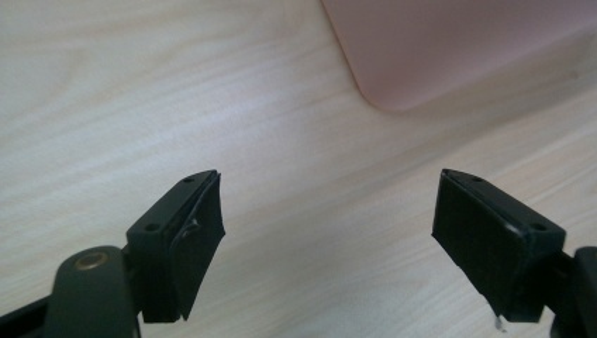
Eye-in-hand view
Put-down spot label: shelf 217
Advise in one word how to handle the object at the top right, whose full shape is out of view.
Carefully

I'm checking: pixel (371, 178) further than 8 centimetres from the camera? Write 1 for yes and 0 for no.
1

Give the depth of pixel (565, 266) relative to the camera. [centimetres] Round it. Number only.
6

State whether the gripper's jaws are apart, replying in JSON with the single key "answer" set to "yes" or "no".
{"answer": "yes"}

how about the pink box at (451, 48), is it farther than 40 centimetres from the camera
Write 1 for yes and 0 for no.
0

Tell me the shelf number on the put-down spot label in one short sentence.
The shelf number is 217.

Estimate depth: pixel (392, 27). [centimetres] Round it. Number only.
19

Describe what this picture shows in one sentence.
Two black gripper fingers are spread open over a pale wood-grain surface, with a smooth pink object with a rounded corner partly in view at the top right.

